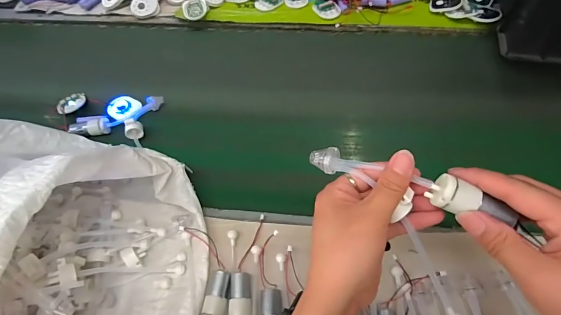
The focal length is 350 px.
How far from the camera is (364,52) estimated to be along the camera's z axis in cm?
67.8

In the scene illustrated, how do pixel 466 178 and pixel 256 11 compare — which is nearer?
pixel 466 178

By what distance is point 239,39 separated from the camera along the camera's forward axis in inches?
28.07

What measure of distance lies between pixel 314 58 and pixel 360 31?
0.346 feet

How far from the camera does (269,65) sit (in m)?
0.699

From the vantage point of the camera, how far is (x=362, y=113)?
2.174ft

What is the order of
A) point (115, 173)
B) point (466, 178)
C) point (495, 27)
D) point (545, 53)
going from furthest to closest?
point (495, 27), point (545, 53), point (115, 173), point (466, 178)

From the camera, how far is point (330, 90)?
68.8 centimetres

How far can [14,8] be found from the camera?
0.806m

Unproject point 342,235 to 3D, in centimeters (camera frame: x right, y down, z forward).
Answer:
(4.7, 6.0, 26.5)

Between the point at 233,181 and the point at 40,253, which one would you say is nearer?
the point at 40,253

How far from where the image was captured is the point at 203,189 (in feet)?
2.000

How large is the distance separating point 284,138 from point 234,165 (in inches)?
4.38

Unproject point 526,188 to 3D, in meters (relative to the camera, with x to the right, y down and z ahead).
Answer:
(0.167, 0.021, 0.236)

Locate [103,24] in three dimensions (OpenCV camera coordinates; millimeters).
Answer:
(-391, -295, 766)

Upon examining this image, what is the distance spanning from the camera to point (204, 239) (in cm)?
44.6

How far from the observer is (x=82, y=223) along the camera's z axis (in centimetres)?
47.4

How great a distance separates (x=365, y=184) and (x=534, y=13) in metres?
0.474

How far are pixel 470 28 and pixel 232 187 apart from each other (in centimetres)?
55.7

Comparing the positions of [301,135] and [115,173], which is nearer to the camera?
[115,173]

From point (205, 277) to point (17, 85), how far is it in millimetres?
627

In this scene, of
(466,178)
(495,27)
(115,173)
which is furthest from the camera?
(495,27)

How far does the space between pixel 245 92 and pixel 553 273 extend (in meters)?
0.563
